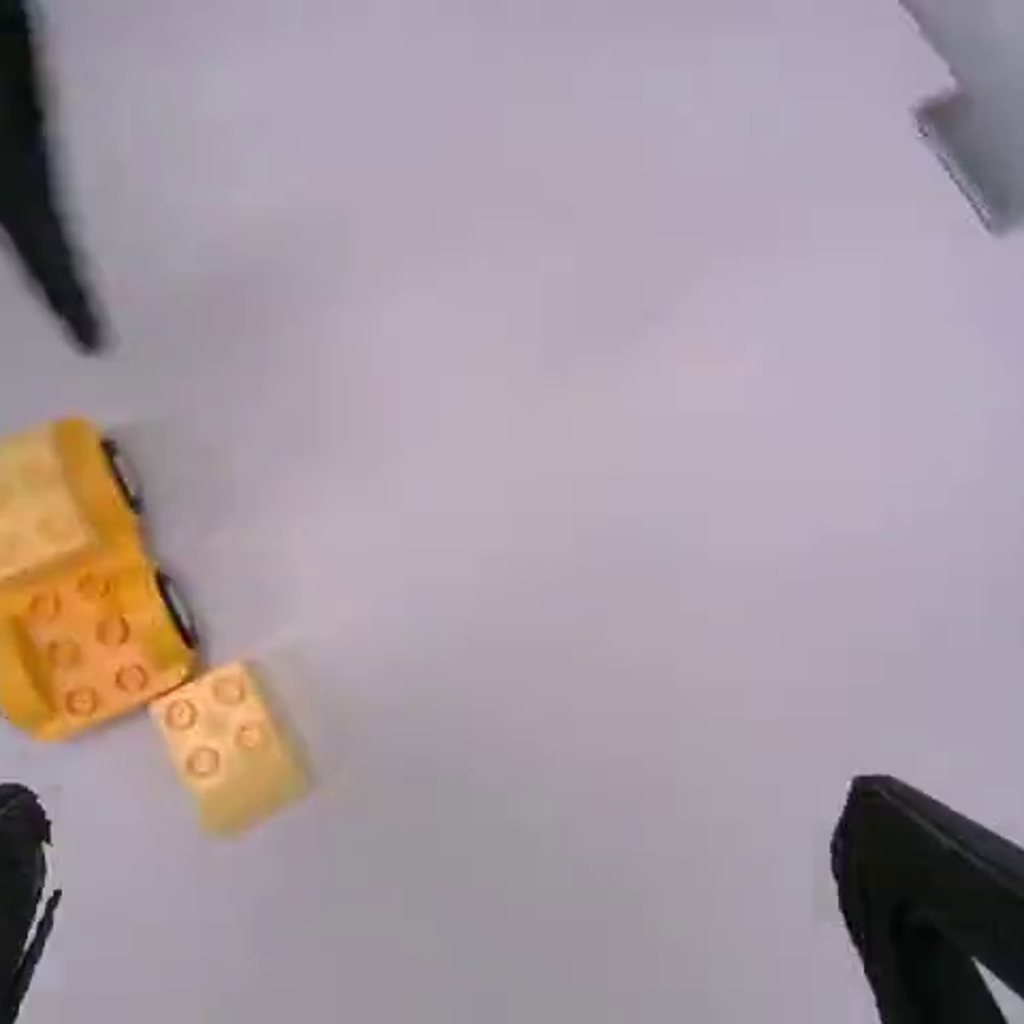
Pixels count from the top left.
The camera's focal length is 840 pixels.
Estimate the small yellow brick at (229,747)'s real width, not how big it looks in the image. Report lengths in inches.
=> 1.4 inches
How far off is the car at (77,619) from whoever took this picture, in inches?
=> 10.2 inches
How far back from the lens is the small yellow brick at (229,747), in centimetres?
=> 25.6 centimetres
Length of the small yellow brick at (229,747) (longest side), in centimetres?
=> 4.9 centimetres
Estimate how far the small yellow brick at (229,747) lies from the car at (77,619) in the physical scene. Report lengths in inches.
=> 2.4 inches
